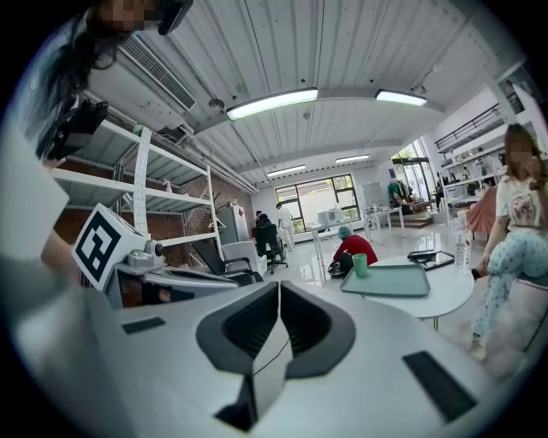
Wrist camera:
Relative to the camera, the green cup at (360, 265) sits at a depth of 50.5 centimeters.
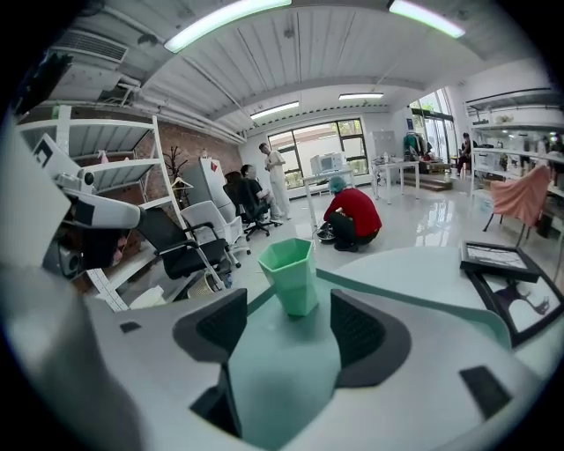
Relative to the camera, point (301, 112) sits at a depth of 344.9 centimeters.
